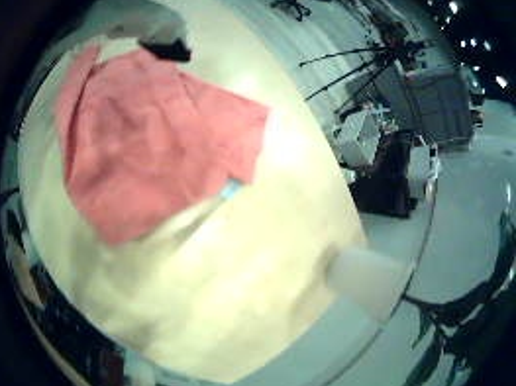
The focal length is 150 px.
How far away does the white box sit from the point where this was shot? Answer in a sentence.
The white box appears at a camera distance of 128.7 cm.
